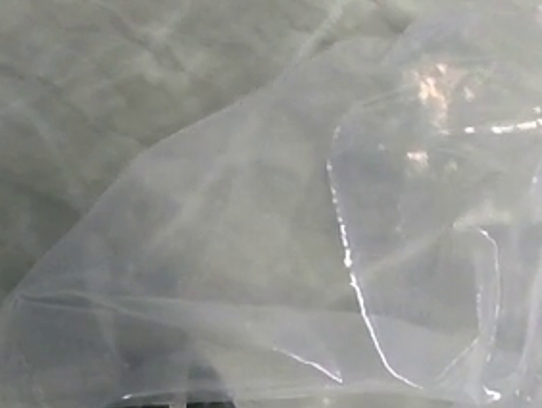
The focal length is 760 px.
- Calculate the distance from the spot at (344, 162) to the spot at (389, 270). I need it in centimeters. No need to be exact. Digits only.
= 3
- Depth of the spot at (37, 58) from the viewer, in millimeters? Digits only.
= 121
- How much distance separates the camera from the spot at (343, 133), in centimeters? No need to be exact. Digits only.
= 15
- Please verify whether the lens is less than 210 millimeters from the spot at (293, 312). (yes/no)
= yes
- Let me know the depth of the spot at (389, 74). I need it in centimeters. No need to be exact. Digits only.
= 15
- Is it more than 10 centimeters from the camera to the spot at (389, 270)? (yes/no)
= yes
